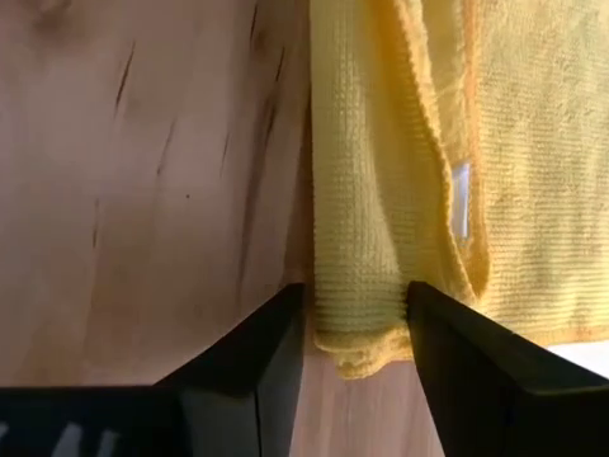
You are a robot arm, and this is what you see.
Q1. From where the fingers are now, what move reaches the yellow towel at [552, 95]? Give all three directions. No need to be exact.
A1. To get to the yellow towel at [552, 95]: 0.07 m right, 0.05 m up and 0.05 m forward.

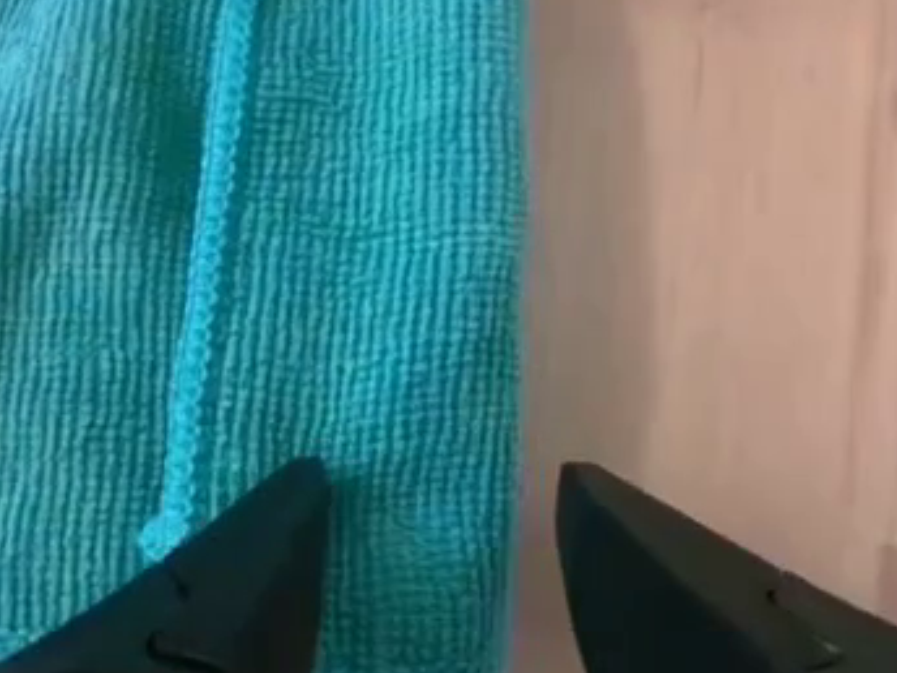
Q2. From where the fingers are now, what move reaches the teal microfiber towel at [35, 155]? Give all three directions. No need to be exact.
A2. To get to the teal microfiber towel: 0.06 m left, 0.04 m up and 0.02 m forward.

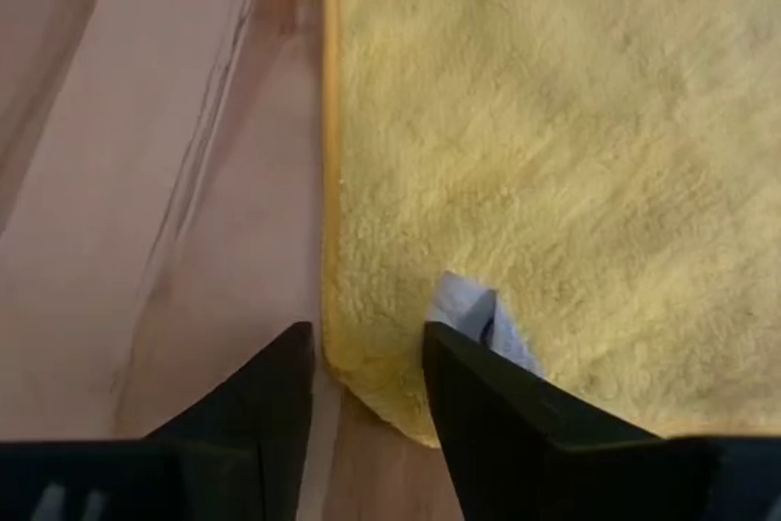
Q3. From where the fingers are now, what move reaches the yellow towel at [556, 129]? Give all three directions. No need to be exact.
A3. To get to the yellow towel: 0.05 m right, 0.04 m up and 0.04 m forward.

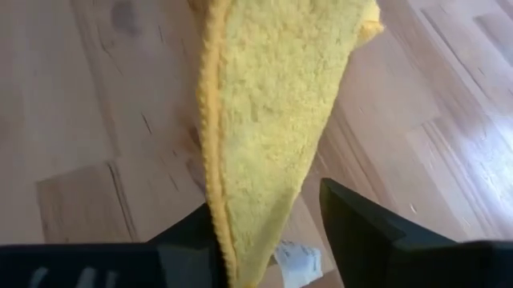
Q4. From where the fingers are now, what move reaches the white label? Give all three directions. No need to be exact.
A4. To get to the white label: 0.01 m right, 0.05 m down and 0.01 m forward.

